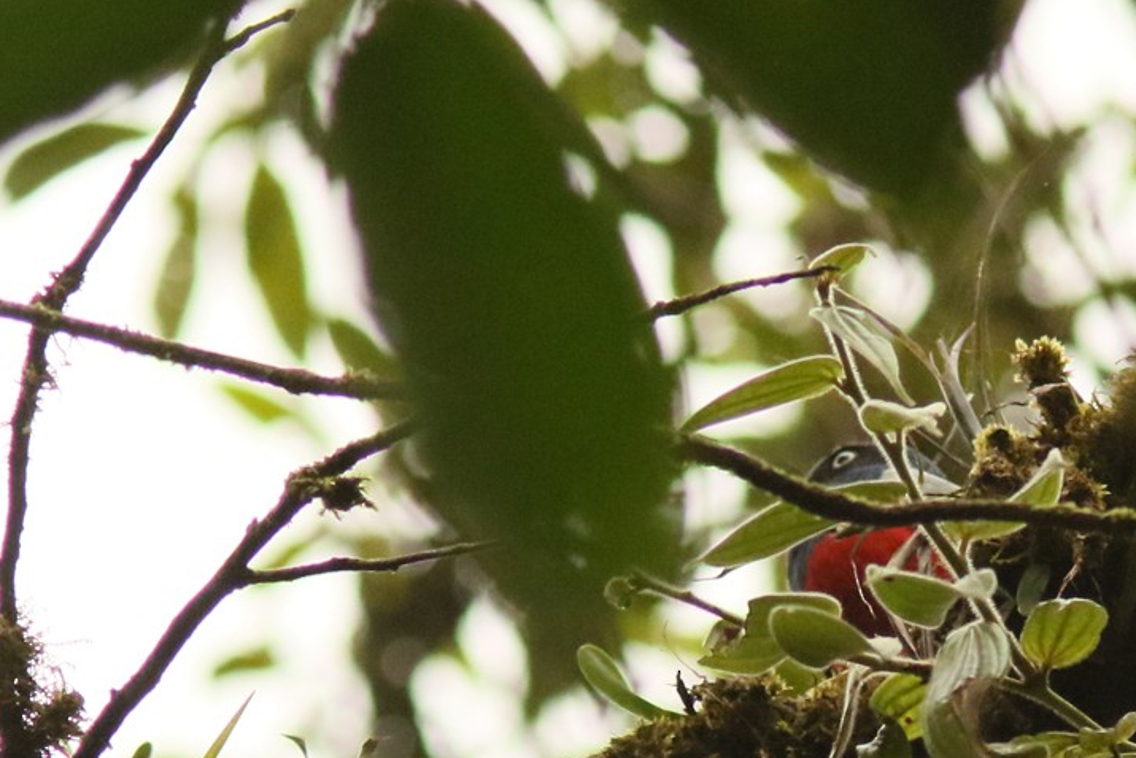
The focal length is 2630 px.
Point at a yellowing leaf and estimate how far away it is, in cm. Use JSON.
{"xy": [769, 391], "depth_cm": 121.2}
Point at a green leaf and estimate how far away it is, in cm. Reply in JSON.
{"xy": [509, 313], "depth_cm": 60.1}
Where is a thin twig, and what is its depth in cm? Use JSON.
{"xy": [19, 442], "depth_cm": 114.3}
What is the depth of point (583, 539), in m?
0.60
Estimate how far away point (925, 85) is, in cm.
61.7
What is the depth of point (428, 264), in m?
0.60
